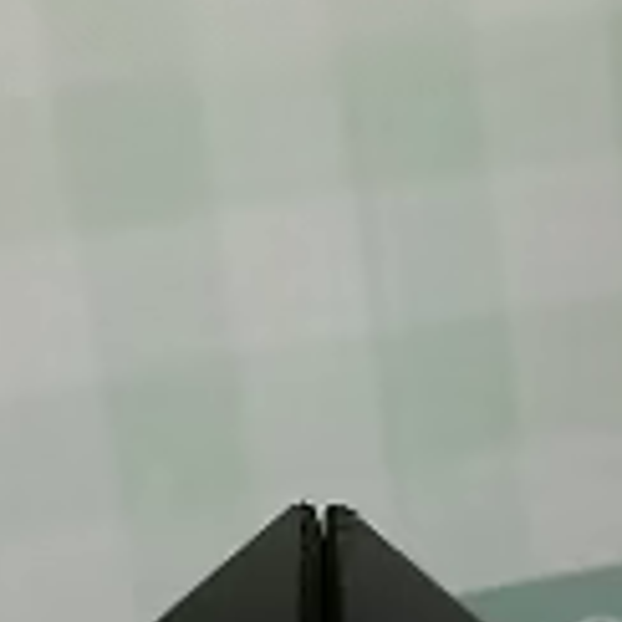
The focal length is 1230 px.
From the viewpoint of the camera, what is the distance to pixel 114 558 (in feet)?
1.134

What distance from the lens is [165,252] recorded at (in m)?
0.340

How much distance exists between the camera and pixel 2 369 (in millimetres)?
339

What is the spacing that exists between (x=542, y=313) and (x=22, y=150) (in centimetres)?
15.1

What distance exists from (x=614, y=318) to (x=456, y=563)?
84mm

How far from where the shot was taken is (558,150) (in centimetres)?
34.5

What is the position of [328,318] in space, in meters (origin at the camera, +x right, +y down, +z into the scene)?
(0.005, 0.002, 0.345)

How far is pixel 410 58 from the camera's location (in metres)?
0.340

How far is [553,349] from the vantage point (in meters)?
0.350

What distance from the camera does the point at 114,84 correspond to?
33.4 centimetres

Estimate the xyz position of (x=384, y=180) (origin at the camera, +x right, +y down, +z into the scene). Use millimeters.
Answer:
(21, -36, 342)

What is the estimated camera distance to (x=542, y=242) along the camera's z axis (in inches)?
13.67

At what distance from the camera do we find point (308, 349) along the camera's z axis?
345 millimetres

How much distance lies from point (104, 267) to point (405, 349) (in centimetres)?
8.7

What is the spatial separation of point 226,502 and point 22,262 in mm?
87

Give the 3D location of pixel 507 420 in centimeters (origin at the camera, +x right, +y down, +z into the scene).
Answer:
(5.6, 3.2, 35.1)

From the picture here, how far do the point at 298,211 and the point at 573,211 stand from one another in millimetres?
78

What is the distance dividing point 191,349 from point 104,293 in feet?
0.093
